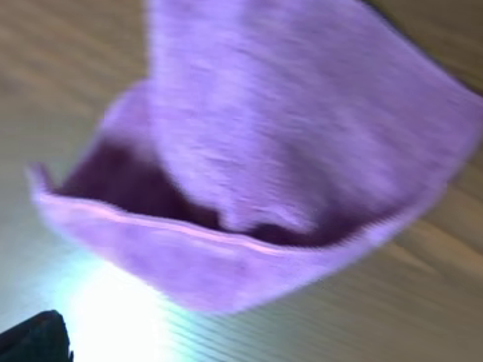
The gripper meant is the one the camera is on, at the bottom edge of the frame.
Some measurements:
For alignment with the purple cloth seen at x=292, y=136, what lateral step should the arm take? (Unit: inches)
Answer: 0.4 inches to the right
Still short of the purple cloth after the jaws advance 5 inches straight ahead?
A) No
B) Yes
Answer: B)
